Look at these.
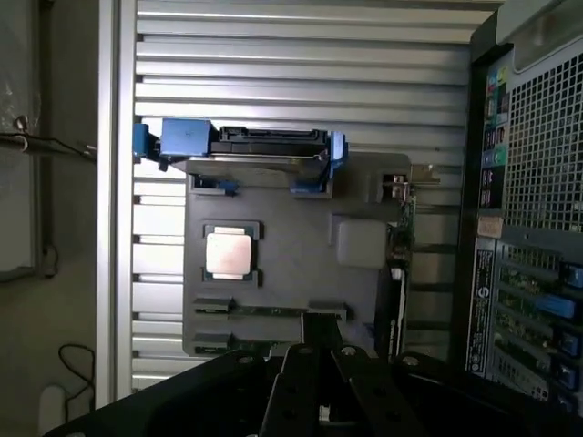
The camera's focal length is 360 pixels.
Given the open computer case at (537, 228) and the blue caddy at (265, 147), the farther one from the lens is the open computer case.
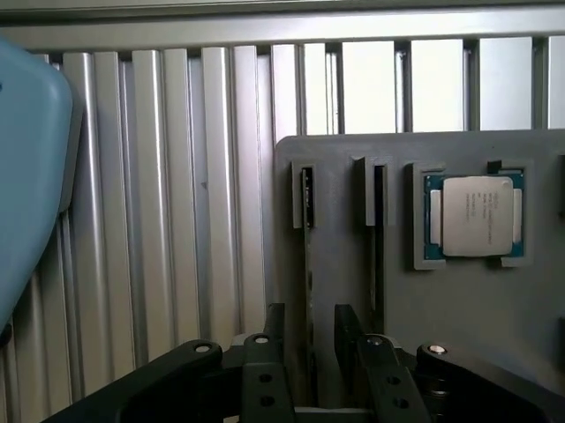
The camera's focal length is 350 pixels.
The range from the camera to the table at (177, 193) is 8 inches.
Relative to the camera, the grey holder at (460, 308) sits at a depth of 8 inches.
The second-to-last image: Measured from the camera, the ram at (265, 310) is 14 inches away.
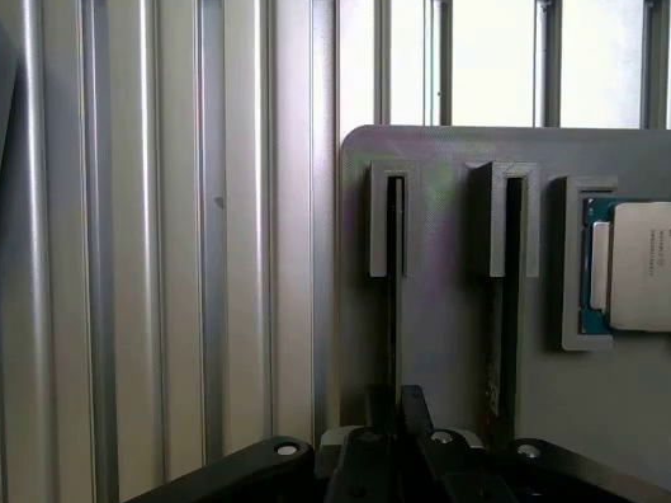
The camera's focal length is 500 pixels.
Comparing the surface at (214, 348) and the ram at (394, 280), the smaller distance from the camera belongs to the ram at (394, 280).
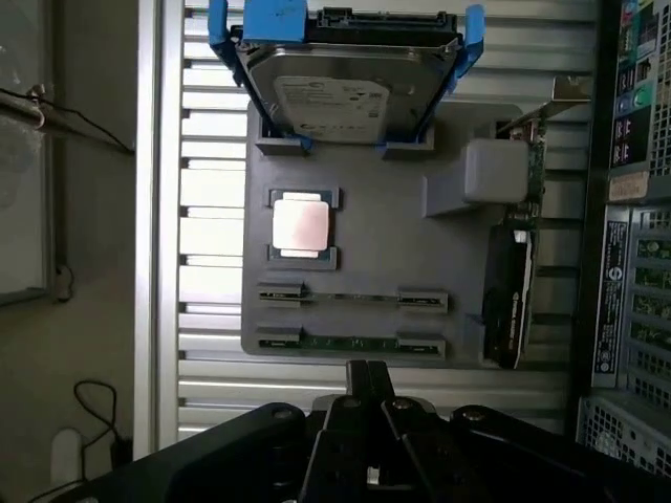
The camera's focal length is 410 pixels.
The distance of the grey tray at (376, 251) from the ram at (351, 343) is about 3 inches.
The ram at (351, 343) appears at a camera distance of 13 inches.
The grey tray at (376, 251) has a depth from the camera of 13 inches.
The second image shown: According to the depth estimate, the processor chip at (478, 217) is 7 inches from the camera.
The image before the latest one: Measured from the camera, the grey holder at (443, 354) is 7 inches away.
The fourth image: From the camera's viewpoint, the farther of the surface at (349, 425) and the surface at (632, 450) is the surface at (632, 450).
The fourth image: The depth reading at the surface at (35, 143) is 42 inches.
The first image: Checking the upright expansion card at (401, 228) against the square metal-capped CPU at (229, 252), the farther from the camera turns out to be the square metal-capped CPU.
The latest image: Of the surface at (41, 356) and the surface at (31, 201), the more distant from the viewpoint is the surface at (41, 356).
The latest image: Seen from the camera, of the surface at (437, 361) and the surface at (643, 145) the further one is the surface at (437, 361).
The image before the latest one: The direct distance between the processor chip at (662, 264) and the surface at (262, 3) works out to 6 inches.
